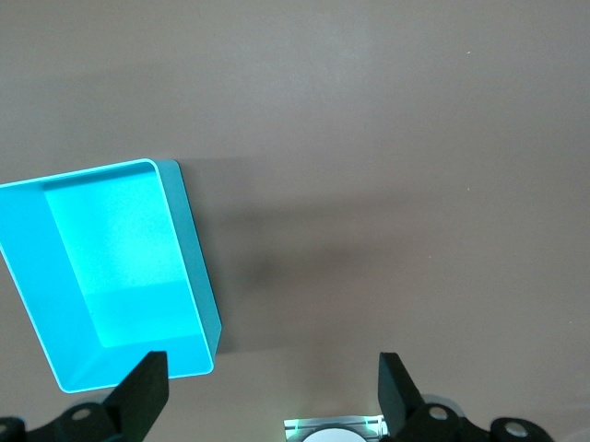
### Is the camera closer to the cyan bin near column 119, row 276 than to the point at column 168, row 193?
No

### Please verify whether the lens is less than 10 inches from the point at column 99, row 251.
No

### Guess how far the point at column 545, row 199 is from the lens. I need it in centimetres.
54.4 centimetres

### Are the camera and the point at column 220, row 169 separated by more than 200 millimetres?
Yes

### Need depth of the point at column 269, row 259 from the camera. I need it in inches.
22.9 inches

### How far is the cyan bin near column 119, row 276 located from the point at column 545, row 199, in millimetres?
688 millimetres

